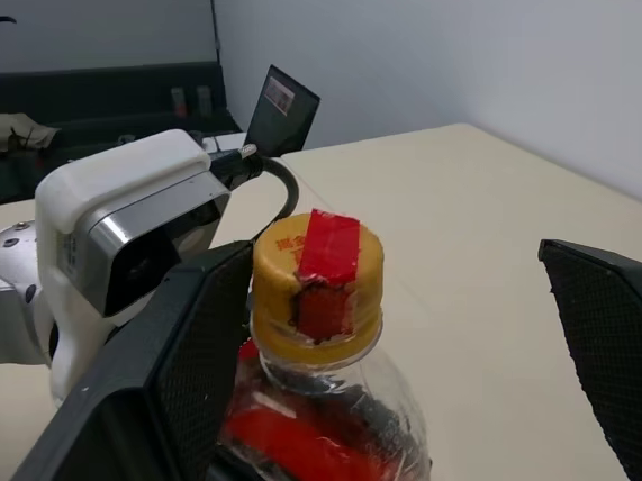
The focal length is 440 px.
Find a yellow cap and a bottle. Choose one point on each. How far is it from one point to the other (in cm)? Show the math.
Yellow cap: pixel (280, 290), depth ≈ 8.8 cm
Bottle: pixel (334, 435), depth ≈ 11.1 cm
Offset across the image ≈ 4.2 cm
Depth offset = 11.1 − 8.8 = 2.3 cm
Distance = √(offset across the image² + depth offset²) = √(4.2² + 2.3²) = 4.8 cm
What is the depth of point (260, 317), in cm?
9.4
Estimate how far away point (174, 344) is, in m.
0.062
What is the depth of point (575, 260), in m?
0.088
